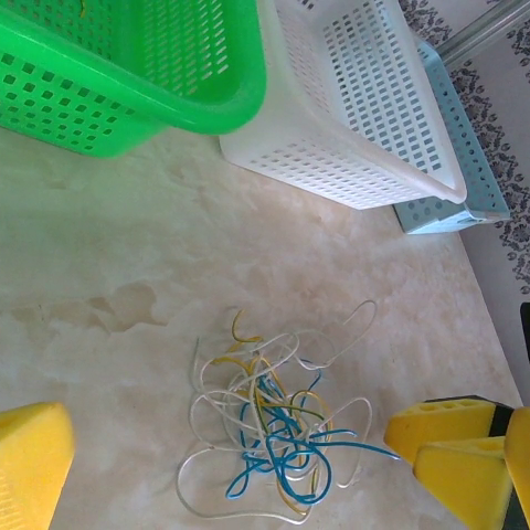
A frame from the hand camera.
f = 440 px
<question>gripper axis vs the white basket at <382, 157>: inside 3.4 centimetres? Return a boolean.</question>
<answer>False</answer>
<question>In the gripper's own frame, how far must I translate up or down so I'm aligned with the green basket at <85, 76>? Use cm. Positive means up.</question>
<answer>6.6</answer>
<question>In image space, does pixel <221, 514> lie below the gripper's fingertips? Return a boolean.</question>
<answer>True</answer>
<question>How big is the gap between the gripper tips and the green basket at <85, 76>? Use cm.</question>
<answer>14.4</answer>
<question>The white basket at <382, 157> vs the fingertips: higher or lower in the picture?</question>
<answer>Higher</answer>
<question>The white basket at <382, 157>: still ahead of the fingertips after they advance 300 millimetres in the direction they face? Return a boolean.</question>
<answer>False</answer>
